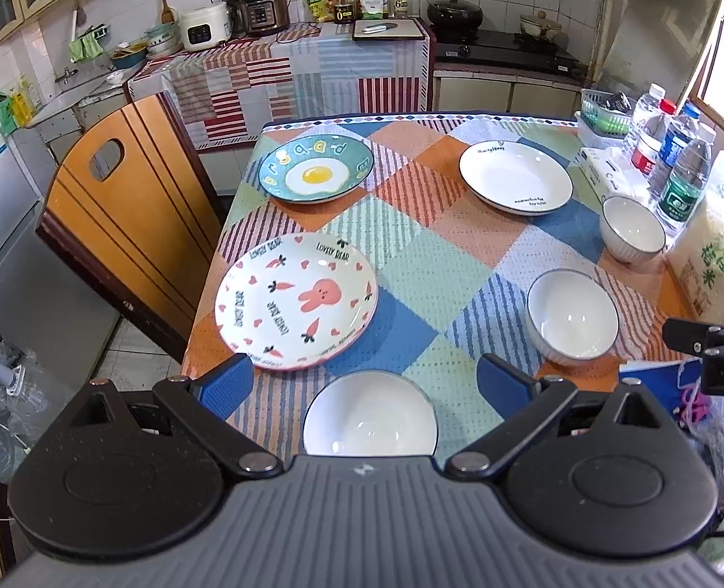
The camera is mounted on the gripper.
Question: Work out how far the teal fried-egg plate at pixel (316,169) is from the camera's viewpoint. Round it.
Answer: 62 cm.

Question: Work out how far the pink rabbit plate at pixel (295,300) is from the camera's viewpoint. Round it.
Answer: 46 cm.

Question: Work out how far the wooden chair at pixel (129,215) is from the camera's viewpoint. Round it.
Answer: 56 cm.

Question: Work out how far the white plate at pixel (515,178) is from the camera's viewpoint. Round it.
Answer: 58 cm.

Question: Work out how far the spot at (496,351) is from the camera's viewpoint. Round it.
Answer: 40 cm.

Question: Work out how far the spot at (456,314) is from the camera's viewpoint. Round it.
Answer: 44 cm.

